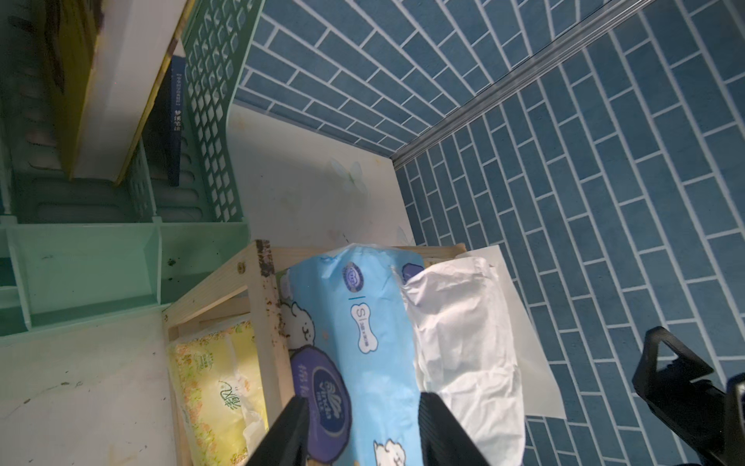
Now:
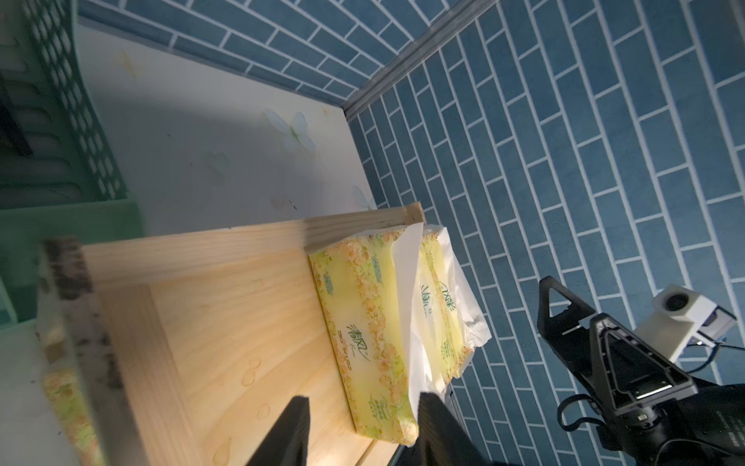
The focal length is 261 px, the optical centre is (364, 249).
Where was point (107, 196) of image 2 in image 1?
[221, 219]
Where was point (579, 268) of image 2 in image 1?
[627, 327]
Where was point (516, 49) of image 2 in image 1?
[556, 117]
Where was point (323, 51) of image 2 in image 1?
[382, 114]
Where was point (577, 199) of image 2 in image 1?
[622, 256]
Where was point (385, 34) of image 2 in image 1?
[436, 102]
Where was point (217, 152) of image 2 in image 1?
[292, 190]
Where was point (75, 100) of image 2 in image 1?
[214, 150]
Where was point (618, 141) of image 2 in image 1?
[663, 203]
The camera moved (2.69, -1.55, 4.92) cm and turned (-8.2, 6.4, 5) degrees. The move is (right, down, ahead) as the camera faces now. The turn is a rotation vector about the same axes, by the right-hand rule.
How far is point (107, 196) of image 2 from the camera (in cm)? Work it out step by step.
In image 1: (221, 219)
Lens distortion: small
With the camera's turn undone = (221, 219) rotated by (8.2, -6.4, -5) degrees = (172, 192)
Disparity in x = 172 - 107 = 65 px
Pixels from centre = 172 - 364 = -192 px
Depth = (focal length * move right - pixels from centre * move ahead) / disparity = (261 * 2.69 - (-192) * 4.92) / 65 = (702.09 - (-944.64)) / 65 = 1646.73 / 65 = 25.3 cm
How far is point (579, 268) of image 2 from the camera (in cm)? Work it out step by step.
In image 1: (627, 327)
Lens distortion: small
With the camera's turn undone = (627, 327) rotated by (8.2, -6.4, -5) degrees = (572, 263)
Disparity in x = 572 - 579 = -7 px, too small to triangulate
Depth by eye: about 53.7 cm
